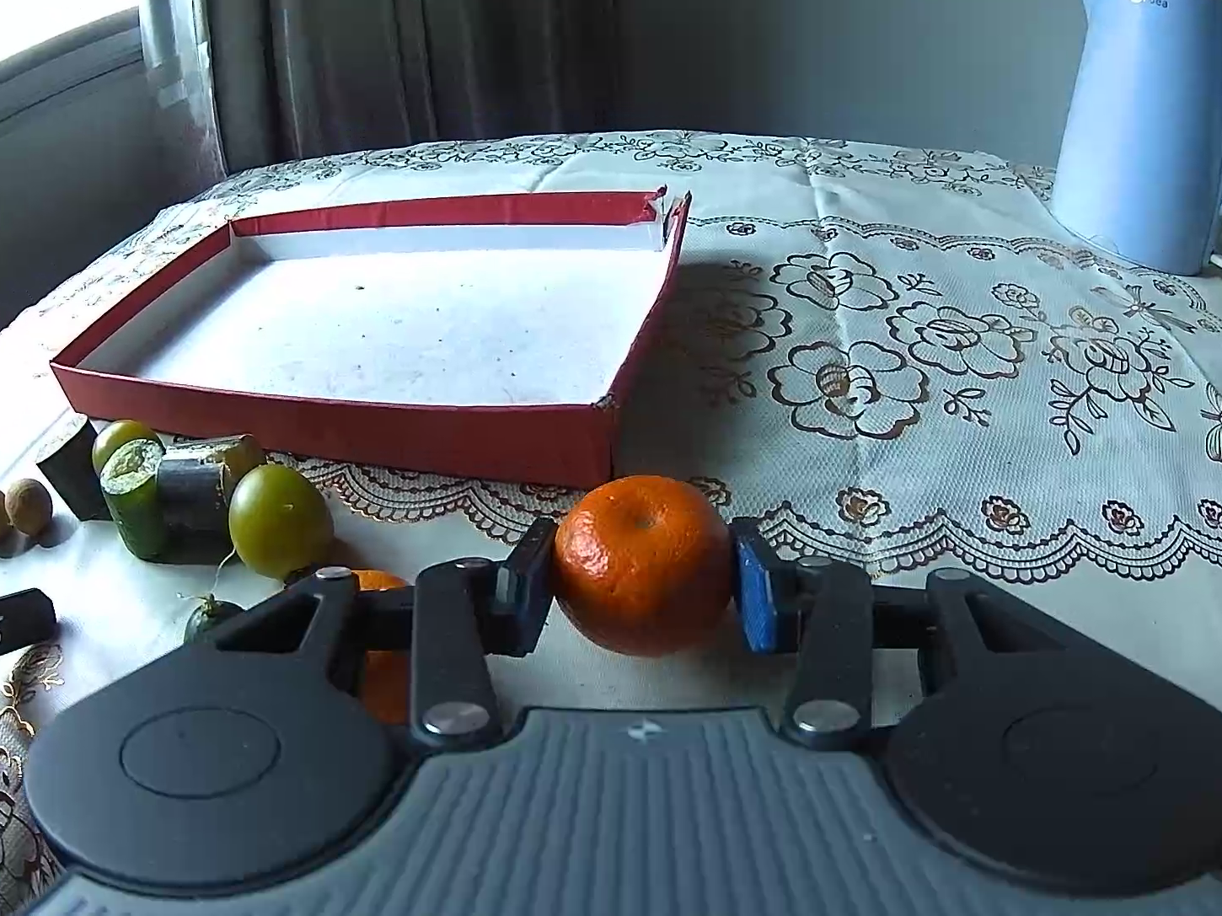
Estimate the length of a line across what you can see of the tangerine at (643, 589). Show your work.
Real size ≈ 3.7 cm
Opposite edges: (643, 475), (643, 656)
Size in the image = 656 - 475 = 181 px
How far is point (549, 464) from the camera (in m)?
0.199
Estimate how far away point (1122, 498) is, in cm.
18.2
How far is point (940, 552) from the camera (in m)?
0.174
